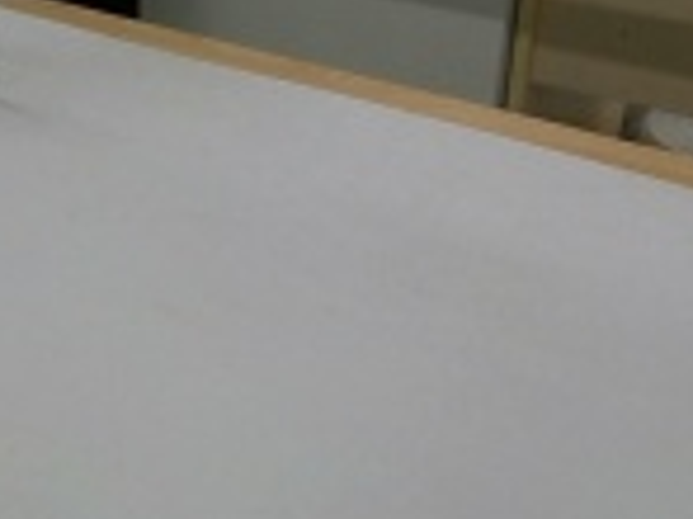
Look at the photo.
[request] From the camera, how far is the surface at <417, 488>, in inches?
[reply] 9.9 in
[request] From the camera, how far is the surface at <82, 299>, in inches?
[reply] 12.6 in
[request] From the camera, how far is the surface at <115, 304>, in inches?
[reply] 12.5 in
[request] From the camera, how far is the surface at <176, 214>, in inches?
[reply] 15.0 in
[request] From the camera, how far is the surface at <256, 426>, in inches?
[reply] 10.6 in
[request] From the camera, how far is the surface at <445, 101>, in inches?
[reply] 23.2 in
